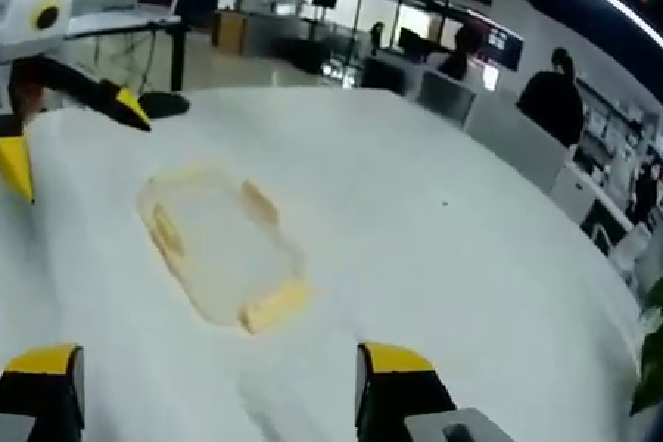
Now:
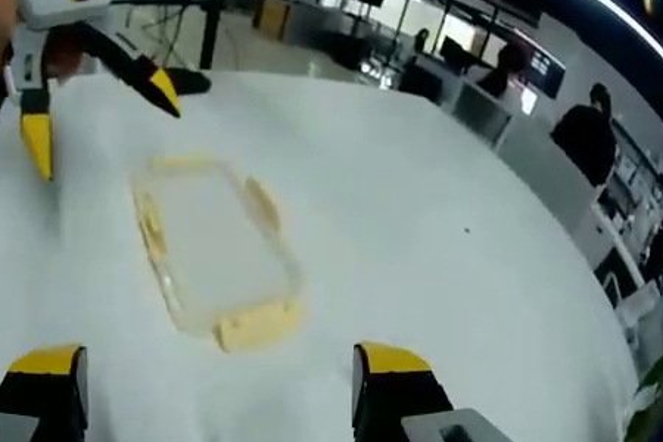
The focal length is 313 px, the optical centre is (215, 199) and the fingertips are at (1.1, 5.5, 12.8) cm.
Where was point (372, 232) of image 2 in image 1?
[360, 217]
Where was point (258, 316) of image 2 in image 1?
[274, 300]
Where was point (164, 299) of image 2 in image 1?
[187, 296]
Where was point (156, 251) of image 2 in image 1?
[174, 255]
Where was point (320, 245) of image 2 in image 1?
[316, 233]
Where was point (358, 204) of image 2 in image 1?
[344, 194]
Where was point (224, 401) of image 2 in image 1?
[259, 377]
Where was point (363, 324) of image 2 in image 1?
[366, 298]
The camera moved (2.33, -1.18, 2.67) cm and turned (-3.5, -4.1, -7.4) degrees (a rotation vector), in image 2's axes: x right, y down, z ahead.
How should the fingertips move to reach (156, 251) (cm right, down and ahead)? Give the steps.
Same point in image 1: (174, 255)
Lens distortion: small
With the camera's turn undone = (174, 255) rotated by (3.5, 4.1, 7.4) degrees = (191, 231)
Disparity in x = 191 - 156 = 35 px
Pixels from centre = 191 - 215 = -24 px
Depth = (focal length × move right - pixels from centre × move ahead) / disparity = (313 × 2.33 - (-24) × 2.67) / 35 = (729.29 - (-64.08)) / 35 = 793.37 / 35 = 22.7 cm
Right of the camera = (x - centre x) × depth / focal length = (156 - 215) × 22.7 / 313 = -4.3 cm
Down from the camera = (y - centre y) × depth / focal length = (251 - 199) × 22.7 / 313 = 3.8 cm
Offset = (right, down, depth) - fingertips = (-4.3, 3.8, 22.7) - (1.1, 5.5, 12.8) = (-5.4, -1.7, 9.9) cm
Between the fingers? no
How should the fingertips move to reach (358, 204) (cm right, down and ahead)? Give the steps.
Same point in image 1: (344, 194)
Lens distortion: too large to triangulate
Estimated depth ≈ 33.0 cm
Right of the camera ≈ 16.3 cm
Down from the camera ≈ 0.5 cm
Offset = (right, down, depth) - fingertips = (16.3, 0.5, 33.0) - (1.1, 5.5, 12.8) = (15.2, -5.0, 20.2) cm
Between the fingers? no
